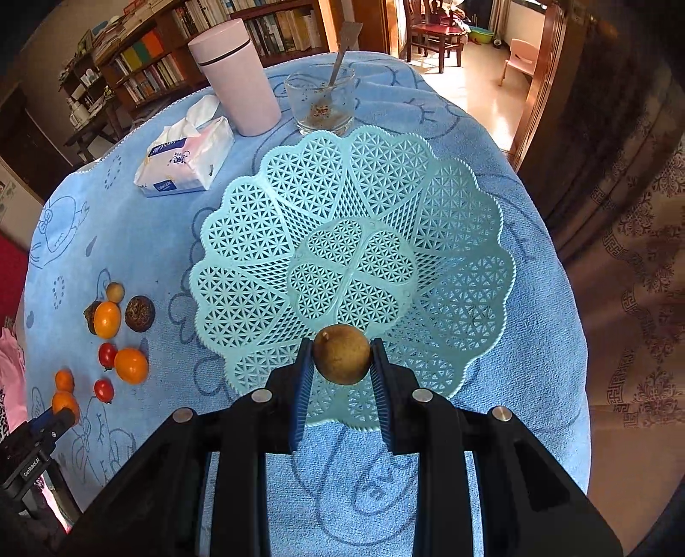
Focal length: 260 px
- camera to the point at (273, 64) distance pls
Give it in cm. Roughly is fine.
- 85cm
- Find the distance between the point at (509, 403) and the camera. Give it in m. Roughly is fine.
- 0.14m
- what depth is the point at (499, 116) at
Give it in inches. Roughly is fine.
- 53in
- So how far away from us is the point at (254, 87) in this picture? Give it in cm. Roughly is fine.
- 23cm
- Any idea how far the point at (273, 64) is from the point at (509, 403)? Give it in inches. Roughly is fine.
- 52in
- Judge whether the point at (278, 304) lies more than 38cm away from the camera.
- no
